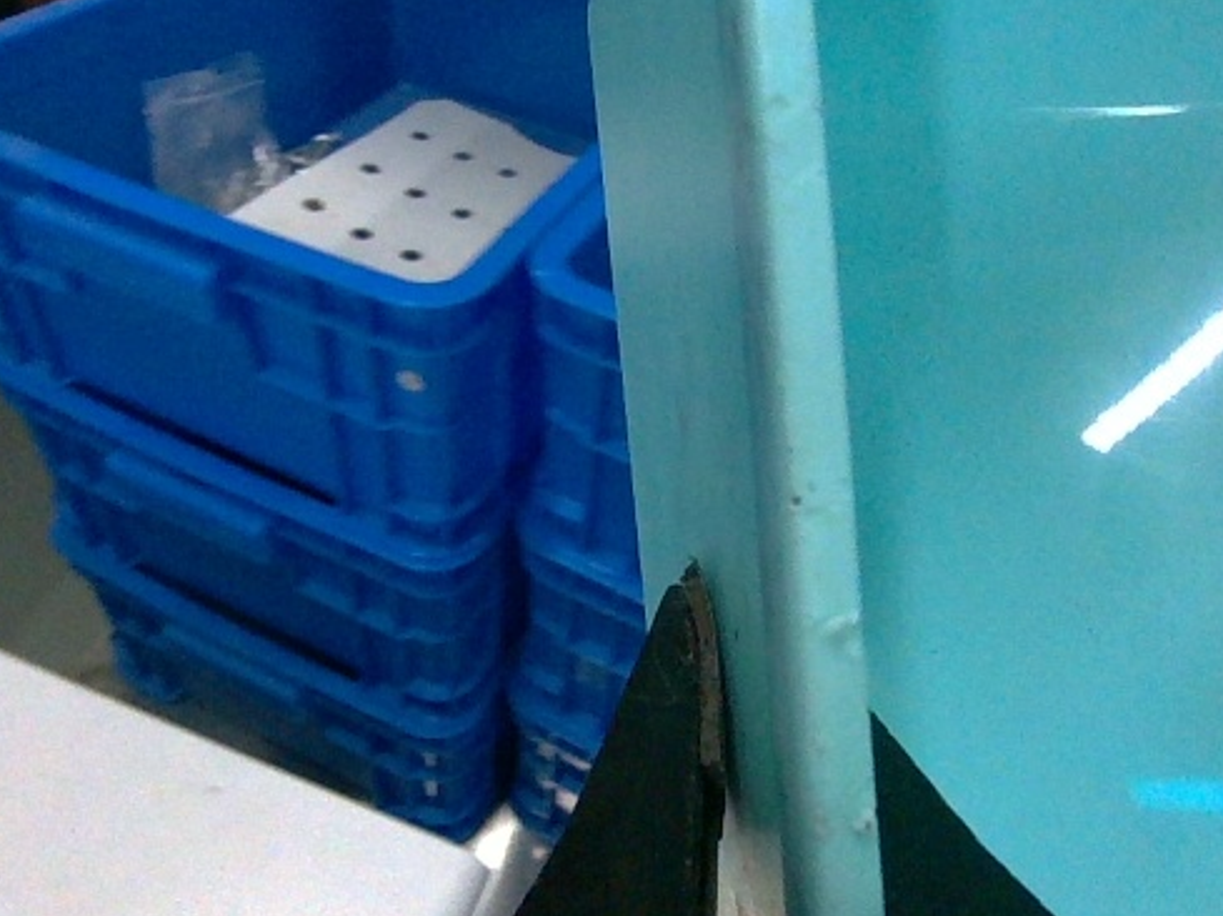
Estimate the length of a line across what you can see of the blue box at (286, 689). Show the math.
Real span ≈ 28.7 cm
Edge pixels: (113, 623), (499, 770)
Span in the image = √((499 − 113)² + (770 − 623)²) = 413 px
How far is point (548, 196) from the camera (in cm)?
44.7
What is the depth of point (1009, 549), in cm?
16.6
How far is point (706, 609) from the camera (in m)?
0.091
